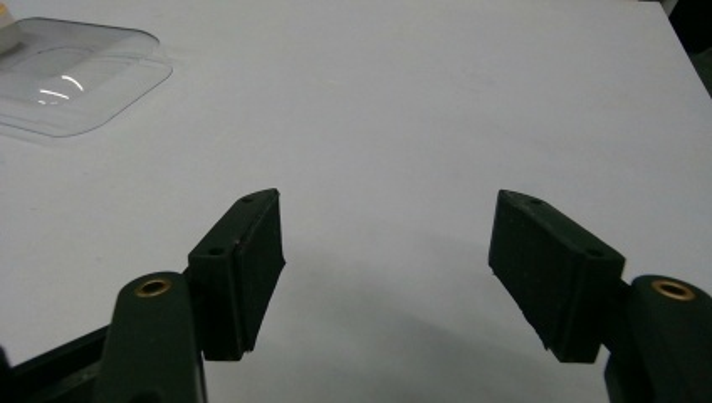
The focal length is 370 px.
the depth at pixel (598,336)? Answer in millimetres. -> Its depth is about 71 millimetres.
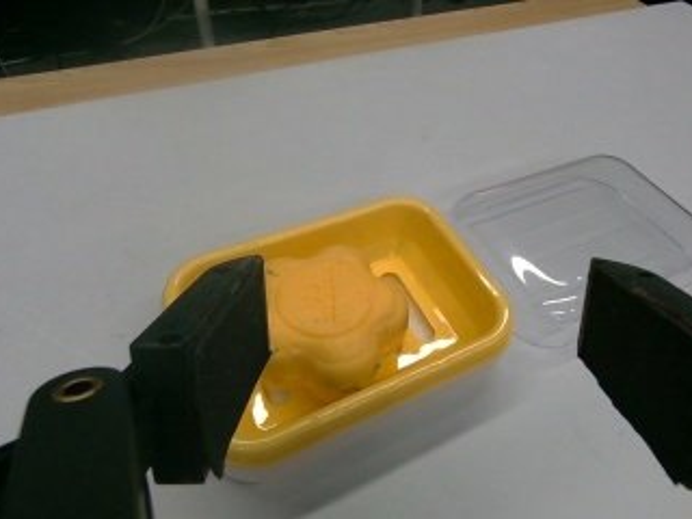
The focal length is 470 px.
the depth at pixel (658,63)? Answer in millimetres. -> Its depth is about 411 millimetres.
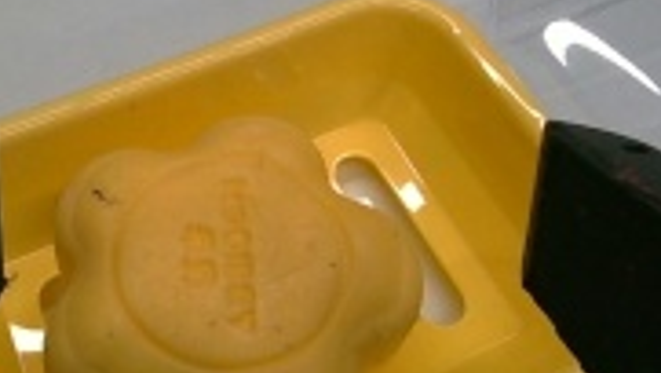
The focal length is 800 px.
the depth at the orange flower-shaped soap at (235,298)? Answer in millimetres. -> Its depth is about 125 millimetres.
